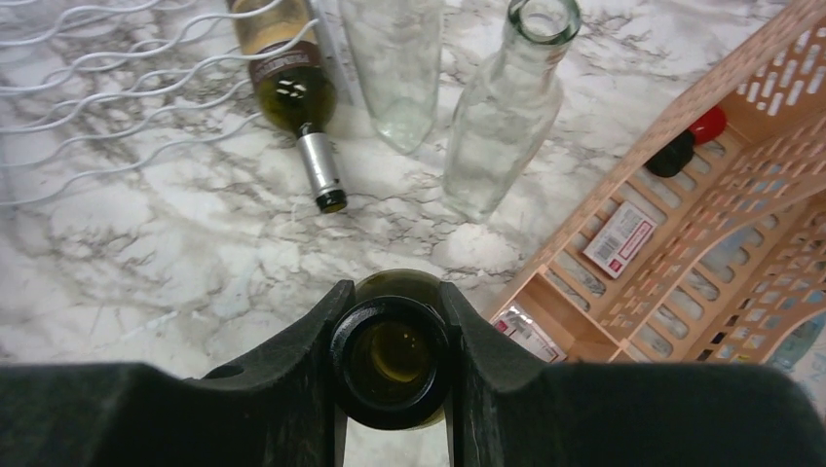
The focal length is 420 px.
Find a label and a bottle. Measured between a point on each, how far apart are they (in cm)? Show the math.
Label: at (623, 235), depth: about 38.9 cm
Bottle: at (508, 106), depth: about 21.4 cm
Offset in the image plane: about 16.0 cm
Depth offset = 38.9 - 21.4 = 17.5 cm
Total distance = sqrt(offset in the image plane^2 + depth offset^2) = sqrt(16.0^2 + 17.5^2) = 23.7 cm
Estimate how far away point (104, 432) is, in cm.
3.1
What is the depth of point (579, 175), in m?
0.42
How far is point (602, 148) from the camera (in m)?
0.43
